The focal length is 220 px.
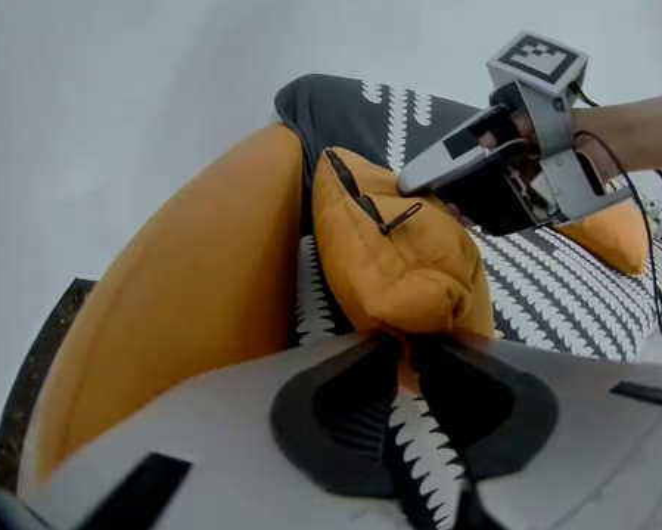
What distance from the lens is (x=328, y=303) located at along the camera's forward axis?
29.1cm

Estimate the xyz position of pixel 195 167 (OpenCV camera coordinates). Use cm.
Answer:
(-34.3, -21.8, 49.8)

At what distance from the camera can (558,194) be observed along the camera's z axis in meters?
0.095

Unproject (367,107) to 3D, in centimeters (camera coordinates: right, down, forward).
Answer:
(6.4, -33.4, 39.6)

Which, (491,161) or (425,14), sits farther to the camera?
(425,14)

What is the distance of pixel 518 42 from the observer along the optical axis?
0.074 m

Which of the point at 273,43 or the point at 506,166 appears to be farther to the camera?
the point at 273,43

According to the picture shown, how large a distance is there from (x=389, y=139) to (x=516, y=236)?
14.79 inches

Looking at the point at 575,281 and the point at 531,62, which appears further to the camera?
the point at 575,281

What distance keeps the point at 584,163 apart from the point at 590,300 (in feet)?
1.146

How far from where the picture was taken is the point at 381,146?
432 millimetres

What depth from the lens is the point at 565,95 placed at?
0.063 m

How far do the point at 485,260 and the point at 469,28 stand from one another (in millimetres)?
602

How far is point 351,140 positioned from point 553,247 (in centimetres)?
53.5

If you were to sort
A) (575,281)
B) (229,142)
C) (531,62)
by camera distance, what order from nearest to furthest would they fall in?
1. (531,62)
2. (575,281)
3. (229,142)

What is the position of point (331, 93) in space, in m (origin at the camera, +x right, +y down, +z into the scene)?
(-0.018, -0.351, 0.384)

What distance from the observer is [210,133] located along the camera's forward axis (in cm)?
45.6

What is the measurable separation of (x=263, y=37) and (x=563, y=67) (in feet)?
1.773

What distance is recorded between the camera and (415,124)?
1.363 ft

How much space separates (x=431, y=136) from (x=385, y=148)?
0.408 feet

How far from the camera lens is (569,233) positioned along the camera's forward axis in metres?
0.376

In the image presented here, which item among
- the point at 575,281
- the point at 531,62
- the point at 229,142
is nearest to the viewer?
the point at 531,62

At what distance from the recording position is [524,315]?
0.797ft
